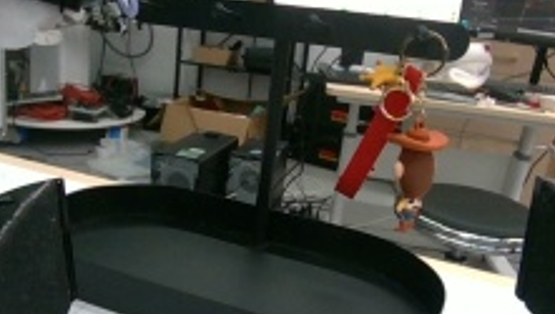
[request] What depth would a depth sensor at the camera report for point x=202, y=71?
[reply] 3.41 m
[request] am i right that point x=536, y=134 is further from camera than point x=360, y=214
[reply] No
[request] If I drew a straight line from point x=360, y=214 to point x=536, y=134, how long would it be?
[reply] 0.82 m
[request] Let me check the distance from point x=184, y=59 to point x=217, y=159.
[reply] 1.69 m
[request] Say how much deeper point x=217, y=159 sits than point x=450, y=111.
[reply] 0.35 m
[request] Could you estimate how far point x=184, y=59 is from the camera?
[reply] 3.33 m
